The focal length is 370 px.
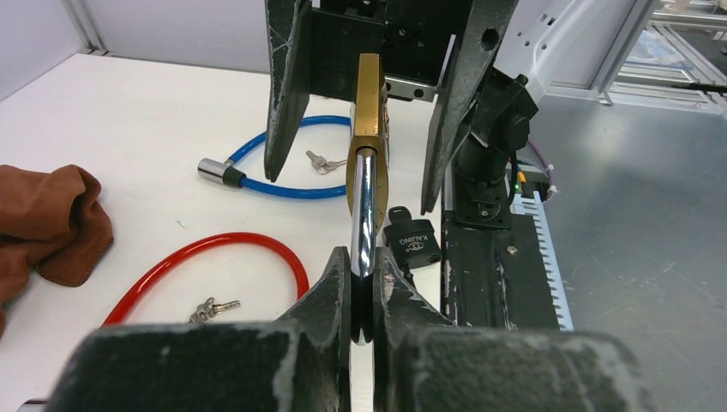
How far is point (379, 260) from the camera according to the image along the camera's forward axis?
121 millimetres

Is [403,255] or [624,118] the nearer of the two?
[403,255]

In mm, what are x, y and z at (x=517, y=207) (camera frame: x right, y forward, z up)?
(193, 480, 0)

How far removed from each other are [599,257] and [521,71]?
0.233m

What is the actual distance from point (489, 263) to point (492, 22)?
30.7 cm

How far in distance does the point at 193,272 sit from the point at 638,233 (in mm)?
528

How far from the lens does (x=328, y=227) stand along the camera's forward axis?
0.444 m

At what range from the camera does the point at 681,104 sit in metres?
0.685

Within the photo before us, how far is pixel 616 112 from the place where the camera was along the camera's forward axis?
65.5 cm

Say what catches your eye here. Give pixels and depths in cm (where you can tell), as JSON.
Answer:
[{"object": "black padlock", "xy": [413, 243], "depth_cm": 40.3}, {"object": "red cable lock", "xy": [235, 240]}, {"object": "brass padlock", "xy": [369, 103], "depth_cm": 14.4}]

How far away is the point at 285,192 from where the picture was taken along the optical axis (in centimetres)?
46.4

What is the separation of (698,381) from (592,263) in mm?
136

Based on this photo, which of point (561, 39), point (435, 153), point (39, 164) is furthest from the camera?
point (39, 164)

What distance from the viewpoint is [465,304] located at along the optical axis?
38.3cm

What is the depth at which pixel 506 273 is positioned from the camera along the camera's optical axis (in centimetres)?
40.7

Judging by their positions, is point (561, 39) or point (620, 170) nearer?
point (561, 39)

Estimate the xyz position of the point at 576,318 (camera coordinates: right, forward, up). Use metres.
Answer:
(0.212, 0.376, -0.113)

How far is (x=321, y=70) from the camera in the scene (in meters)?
0.212
